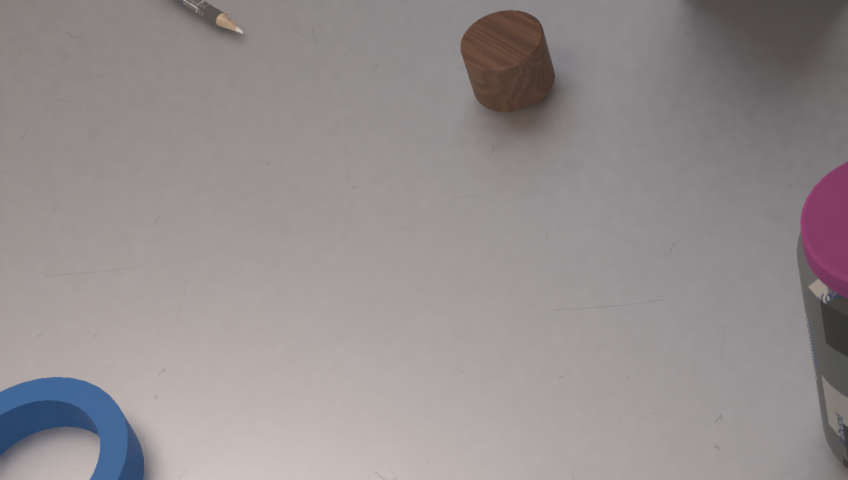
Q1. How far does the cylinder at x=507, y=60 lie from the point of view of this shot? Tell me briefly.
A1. I'd say 107.5 cm.

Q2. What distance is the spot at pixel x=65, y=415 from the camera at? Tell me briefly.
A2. Roughly 101.9 cm from the viewpoint.

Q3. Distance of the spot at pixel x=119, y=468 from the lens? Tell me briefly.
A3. About 97.1 cm.

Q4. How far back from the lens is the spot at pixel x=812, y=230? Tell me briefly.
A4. Roughly 80.2 cm.

